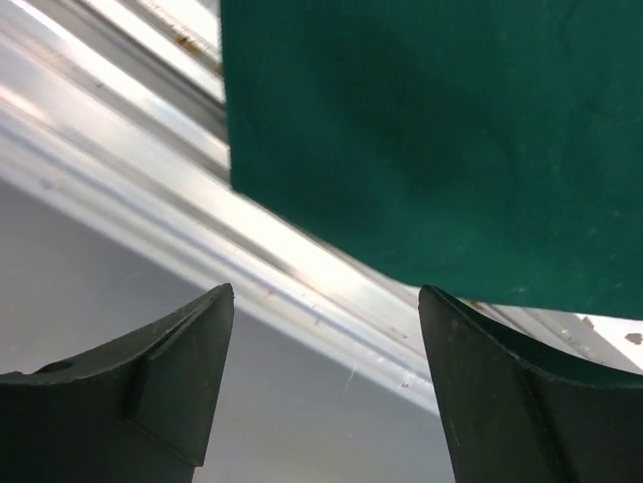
Please tell me the depth of the point at [411, 165] as seen from the camera. Reply in plain English.
Measured from the camera, the point at [411, 165] is 6.6 inches away.
Estimate depth: the point at [55, 119]. Reply in plain English.
The point at [55, 119] is at a depth of 6.7 inches.
For this image, determine the depth of the point at [238, 394]. Reply in plain English.
Seen from the camera, the point at [238, 394] lies at a depth of 12.2 inches.
the point at [490, 193] vs the point at [56, 300], which is further away
Reply in plain English.
Depth comparison of the point at [490, 193] and the point at [56, 300]: the farther is the point at [56, 300].
